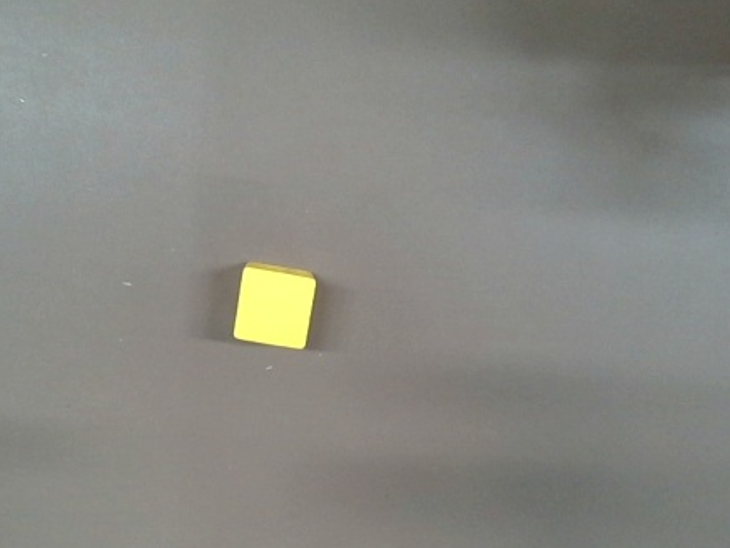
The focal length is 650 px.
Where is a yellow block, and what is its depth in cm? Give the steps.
Pixel: (276, 294)
Edges: (268, 343), (281, 267)
Size in the image = √((281 - 268)² + (343 - 267)²) = 77 px
Real size ≈ 5.2 cm
Distance from the camera = focal length × real size / size in the image = 650 × 5.2 / 77 = 43.9 cm
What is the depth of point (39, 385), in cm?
49.6
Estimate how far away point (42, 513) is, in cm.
52.1
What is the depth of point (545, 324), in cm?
48.8
